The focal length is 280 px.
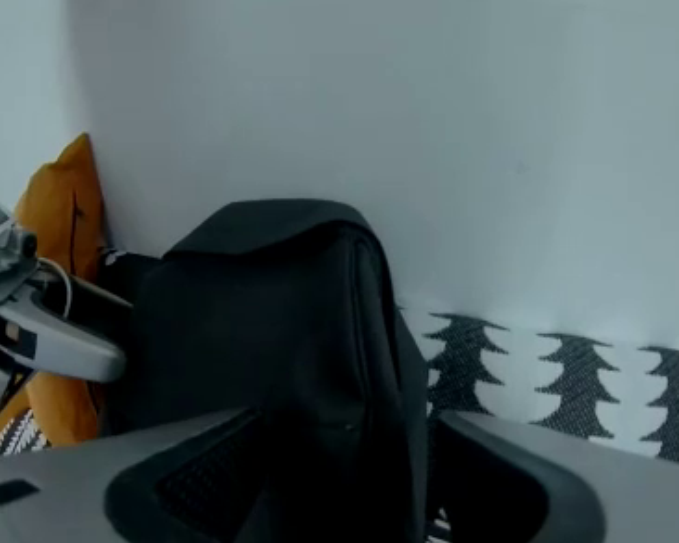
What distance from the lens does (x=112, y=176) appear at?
0.278 meters

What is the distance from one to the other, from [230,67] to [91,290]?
0.766 feet

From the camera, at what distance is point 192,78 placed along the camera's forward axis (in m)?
0.174

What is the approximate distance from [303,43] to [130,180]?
0.251m

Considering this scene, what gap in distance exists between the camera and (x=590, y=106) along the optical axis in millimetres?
100

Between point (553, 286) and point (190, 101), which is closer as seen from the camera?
point (553, 286)

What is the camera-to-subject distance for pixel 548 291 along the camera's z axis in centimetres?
15.5

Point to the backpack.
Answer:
[294,380]

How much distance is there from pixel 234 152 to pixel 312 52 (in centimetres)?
9.3

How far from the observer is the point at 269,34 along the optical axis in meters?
0.142

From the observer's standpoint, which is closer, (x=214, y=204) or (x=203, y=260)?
(x=203, y=260)

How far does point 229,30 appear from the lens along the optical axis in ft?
0.485

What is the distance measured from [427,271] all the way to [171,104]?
0.245 meters

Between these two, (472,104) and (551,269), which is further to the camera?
(551,269)

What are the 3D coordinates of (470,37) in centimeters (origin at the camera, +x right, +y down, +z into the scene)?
(6.5, -11.8, 10.8)

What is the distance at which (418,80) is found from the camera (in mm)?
129

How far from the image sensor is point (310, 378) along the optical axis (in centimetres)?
11.1

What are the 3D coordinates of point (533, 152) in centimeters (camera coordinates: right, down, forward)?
(10.3, -6.3, 12.4)
